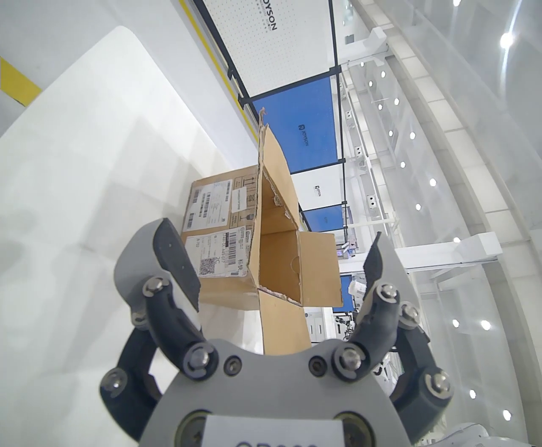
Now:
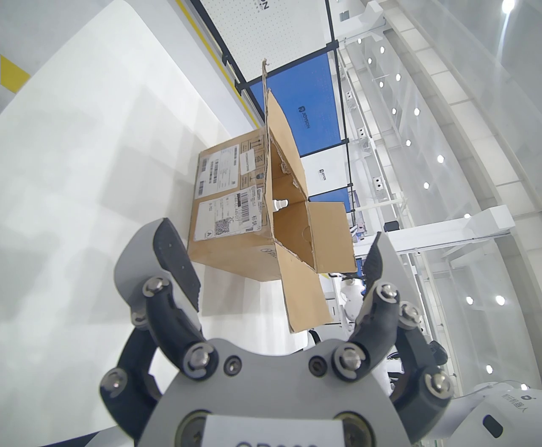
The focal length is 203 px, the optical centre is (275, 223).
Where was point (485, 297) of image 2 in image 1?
[471, 321]
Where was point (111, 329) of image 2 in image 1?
[85, 378]
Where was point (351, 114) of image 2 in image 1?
[349, 132]
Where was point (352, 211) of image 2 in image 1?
[345, 227]
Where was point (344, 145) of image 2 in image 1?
[341, 164]
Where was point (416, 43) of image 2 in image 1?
[415, 70]
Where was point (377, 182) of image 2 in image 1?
[371, 200]
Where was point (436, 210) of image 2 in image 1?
[427, 232]
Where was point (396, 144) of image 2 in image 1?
[391, 165]
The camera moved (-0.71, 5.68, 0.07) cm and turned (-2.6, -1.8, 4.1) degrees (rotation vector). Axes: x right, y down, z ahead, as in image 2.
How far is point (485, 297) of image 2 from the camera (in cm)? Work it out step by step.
Match in image 1: (471, 321)
Lens distortion: too large to triangulate
Depth ≈ 460.9 cm
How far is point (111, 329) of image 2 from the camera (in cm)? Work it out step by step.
Match in image 1: (85, 378)
Lens distortion: too large to triangulate
Depth ≈ 21.7 cm
